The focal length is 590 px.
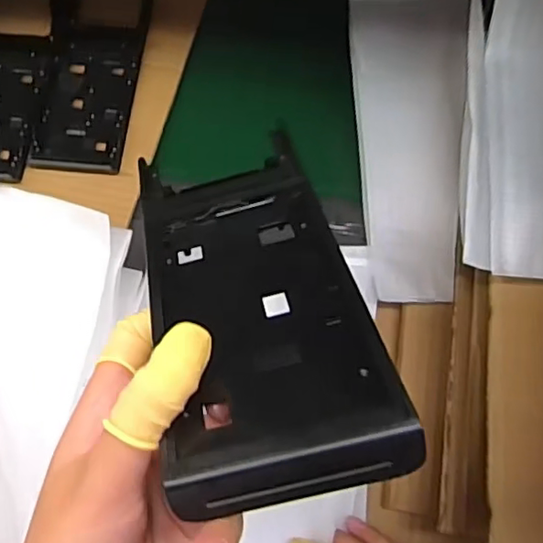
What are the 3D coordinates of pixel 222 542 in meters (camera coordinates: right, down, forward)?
(-0.014, 0.076, 0.164)

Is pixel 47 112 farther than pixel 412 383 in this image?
Yes

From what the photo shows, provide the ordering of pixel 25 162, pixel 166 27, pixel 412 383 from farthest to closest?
pixel 166 27, pixel 25 162, pixel 412 383

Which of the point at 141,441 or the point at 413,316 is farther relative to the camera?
the point at 413,316

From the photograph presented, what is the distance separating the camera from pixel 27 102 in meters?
0.500

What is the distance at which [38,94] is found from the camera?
503mm

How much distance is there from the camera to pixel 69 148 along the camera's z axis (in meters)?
0.485

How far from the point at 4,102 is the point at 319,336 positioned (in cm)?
42.5

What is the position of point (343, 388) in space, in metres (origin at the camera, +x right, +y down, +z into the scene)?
(0.022, 0.037, 0.188)

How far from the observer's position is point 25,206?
0.373 meters

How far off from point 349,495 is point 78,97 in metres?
0.391

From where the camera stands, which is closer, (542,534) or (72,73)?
(542,534)

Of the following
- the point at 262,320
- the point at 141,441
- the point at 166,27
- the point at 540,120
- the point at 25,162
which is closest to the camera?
the point at 141,441

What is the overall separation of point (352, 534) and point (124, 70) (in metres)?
0.418

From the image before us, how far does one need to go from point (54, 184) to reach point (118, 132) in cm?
7.0

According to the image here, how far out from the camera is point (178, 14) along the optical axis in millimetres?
565

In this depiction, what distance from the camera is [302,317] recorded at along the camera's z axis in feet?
0.698

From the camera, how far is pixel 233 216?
26.4cm

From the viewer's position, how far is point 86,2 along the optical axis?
1.767ft

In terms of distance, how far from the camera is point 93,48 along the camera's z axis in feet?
1.724

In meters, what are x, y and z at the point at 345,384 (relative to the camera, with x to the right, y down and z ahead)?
(0.022, 0.035, 0.189)

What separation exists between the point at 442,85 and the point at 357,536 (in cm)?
34.8

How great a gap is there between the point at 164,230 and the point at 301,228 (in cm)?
6.2
